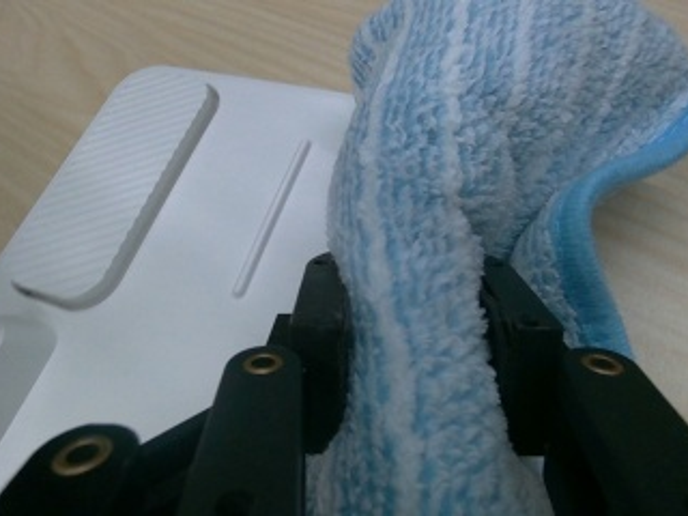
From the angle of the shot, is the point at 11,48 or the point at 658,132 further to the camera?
the point at 11,48

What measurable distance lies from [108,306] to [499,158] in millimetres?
116

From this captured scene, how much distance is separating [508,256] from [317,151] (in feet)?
0.24

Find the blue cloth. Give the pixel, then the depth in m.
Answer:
[478, 194], 0.083 m

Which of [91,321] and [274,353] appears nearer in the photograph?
[274,353]

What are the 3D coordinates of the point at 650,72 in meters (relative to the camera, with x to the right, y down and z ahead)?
(0.060, -0.037, 0.089)

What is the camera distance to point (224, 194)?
14.7 centimetres

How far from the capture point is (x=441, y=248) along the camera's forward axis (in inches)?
3.04

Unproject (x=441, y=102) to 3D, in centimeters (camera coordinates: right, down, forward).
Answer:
(1.7, -2.8, 8.2)

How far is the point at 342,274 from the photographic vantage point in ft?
0.27

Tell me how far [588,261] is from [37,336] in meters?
0.14

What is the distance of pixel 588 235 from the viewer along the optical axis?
0.290 ft

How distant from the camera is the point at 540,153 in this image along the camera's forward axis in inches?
3.50

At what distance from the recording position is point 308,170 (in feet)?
0.47

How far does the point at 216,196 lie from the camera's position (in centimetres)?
14.8

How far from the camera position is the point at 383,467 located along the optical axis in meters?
0.06

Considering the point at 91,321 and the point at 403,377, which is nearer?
the point at 403,377

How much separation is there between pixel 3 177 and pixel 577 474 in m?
0.23
